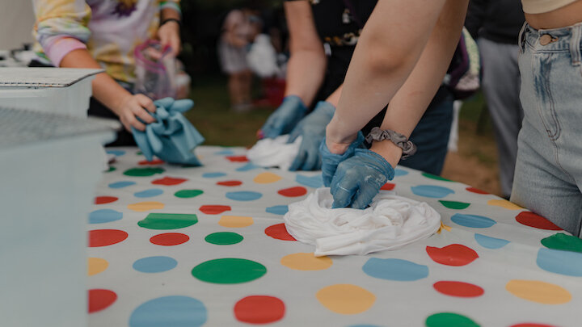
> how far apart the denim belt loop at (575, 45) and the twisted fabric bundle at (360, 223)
Approximately 40.8cm.
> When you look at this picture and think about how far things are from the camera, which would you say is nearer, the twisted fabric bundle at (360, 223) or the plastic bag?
The twisted fabric bundle.
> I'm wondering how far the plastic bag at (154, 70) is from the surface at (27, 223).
Approximately 83.0cm.
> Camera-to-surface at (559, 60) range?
Approximately 90.4cm.
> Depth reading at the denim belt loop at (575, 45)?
Approximately 87.9cm.
